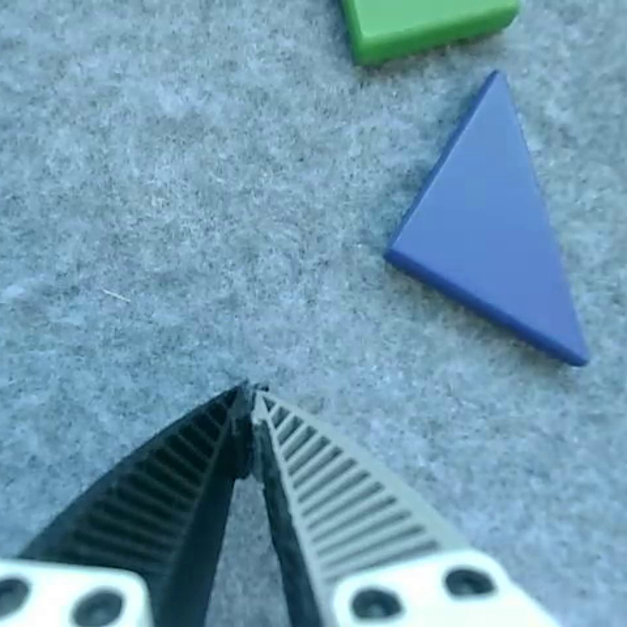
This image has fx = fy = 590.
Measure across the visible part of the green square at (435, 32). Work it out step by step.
Physical size ≈ 3.5 cm
Endpoints: (348, 32), (497, 32)
Apparent size = 497 - 348 = 149 px
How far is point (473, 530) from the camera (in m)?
0.13
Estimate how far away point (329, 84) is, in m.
0.13
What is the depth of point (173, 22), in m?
0.14
